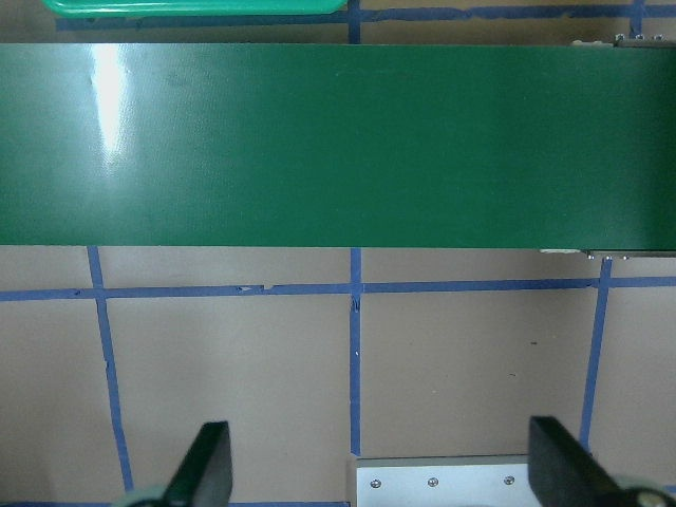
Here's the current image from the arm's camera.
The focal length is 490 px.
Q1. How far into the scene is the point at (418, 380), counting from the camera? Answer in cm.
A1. approx. 49.2 cm

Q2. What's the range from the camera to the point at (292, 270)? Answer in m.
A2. approx. 0.461 m

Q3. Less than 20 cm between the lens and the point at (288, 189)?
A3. no

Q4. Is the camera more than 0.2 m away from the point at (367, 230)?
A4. yes

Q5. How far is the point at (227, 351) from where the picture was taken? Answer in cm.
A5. approx. 48.3 cm

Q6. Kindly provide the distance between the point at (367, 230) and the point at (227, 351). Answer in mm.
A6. approx. 206 mm

